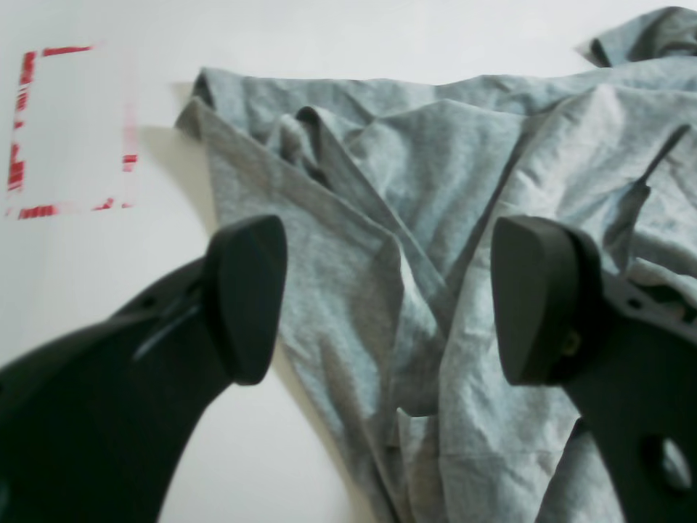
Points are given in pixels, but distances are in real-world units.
The distance of pixel (584,90) from pixel (422,136) is about 157 millimetres.
Looking through the camera, pixel (133,353) is about 69 millimetres away.
The camera is separated from pixel (618,428) by 68 millimetres.
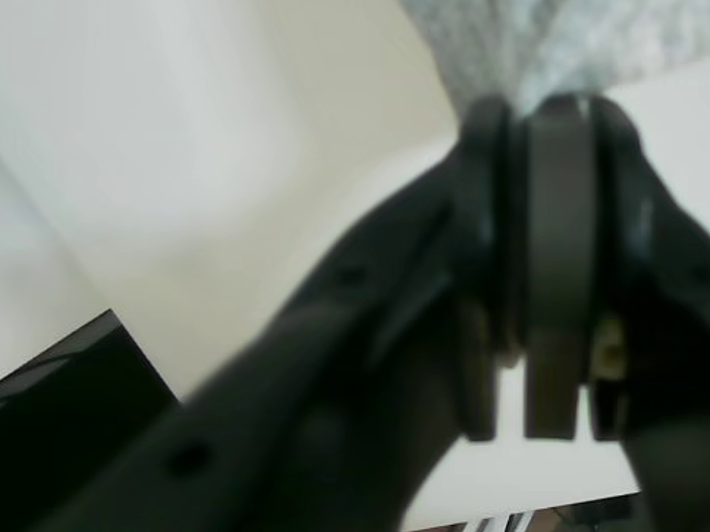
The distance of pixel (668,138) from pixel (160,361) is about 244 millimetres.
Looking through the camera, pixel (176,76) is about 297 millimetres away.
The camera is separated from pixel (276,101) by 281 millimetres.
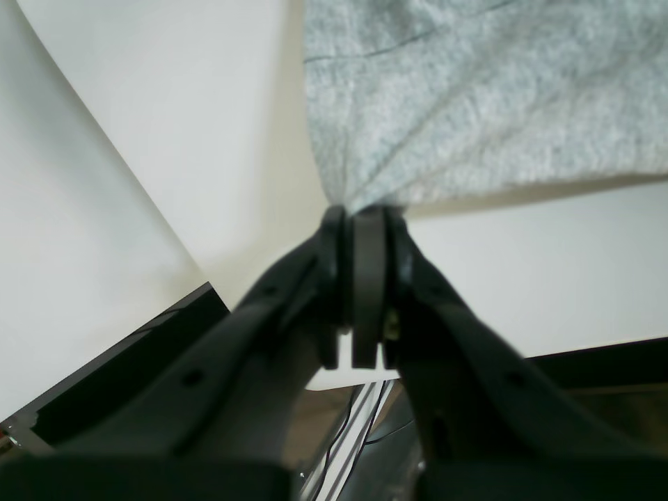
The distance of pixel (156,200) from pixel (278,97) is about 160 millimetres.
Looking through the camera, pixel (650,37) is about 123 millimetres away.
The camera is separated from pixel (198,170) by 310 millimetres.
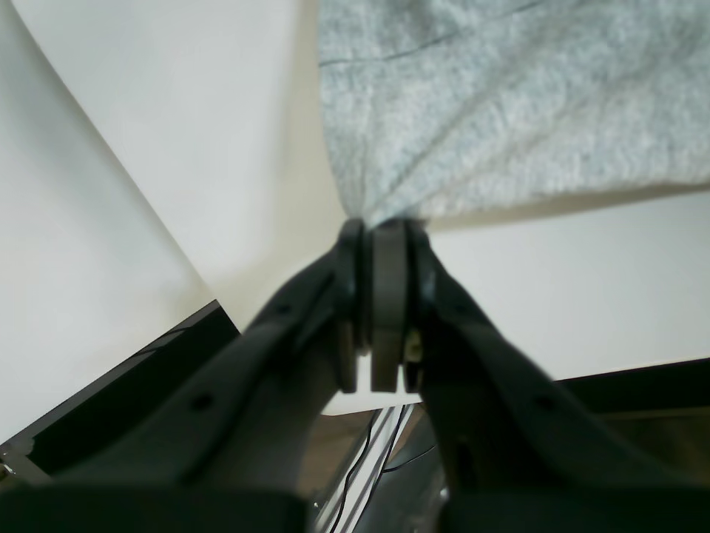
The distance of pixel (248,209) from pixel (244,52) is about 104 millimetres.
Looking through the camera, pixel (248,209) is about 303 millimetres away.
The camera is separated from pixel (244,52) by 252 millimetres.
